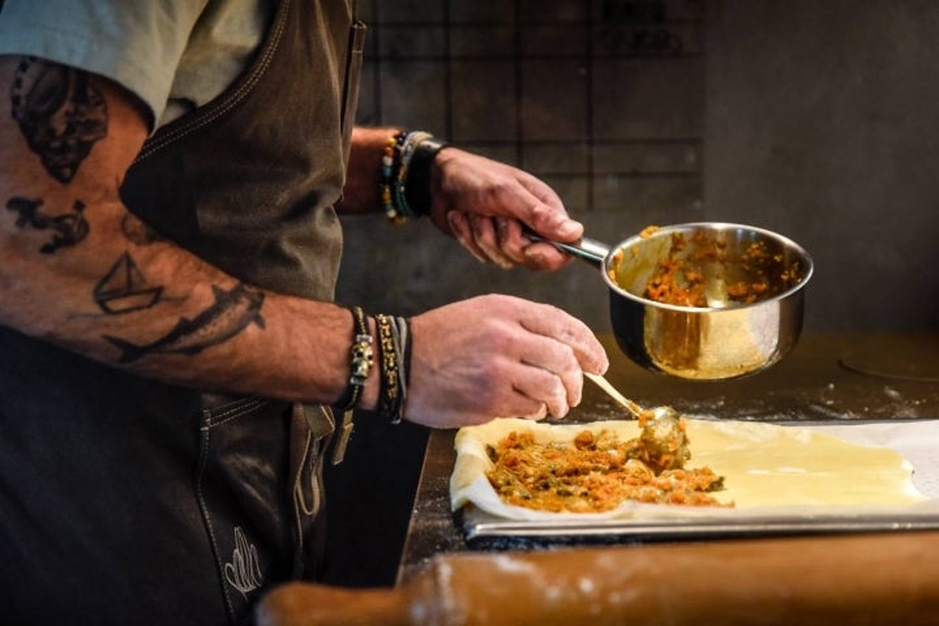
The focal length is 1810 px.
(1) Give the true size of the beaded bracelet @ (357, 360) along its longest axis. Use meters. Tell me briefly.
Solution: End to end, the beaded bracelet @ (357, 360) spans about 0.07 m.
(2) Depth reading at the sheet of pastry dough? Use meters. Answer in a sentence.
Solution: The distance between the lens and the sheet of pastry dough is 1.47 m.
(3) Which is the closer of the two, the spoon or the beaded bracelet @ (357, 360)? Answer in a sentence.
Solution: Of the two, the spoon and the beaded bracelet @ (357, 360), the one nearest the camera is the beaded bracelet.
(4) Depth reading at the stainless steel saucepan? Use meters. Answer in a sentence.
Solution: The stainless steel saucepan is at a depth of 1.51 m.
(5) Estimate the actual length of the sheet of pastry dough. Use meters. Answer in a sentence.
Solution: Based on the photo, the length of the sheet of pastry dough is estimated at 0.36 m.
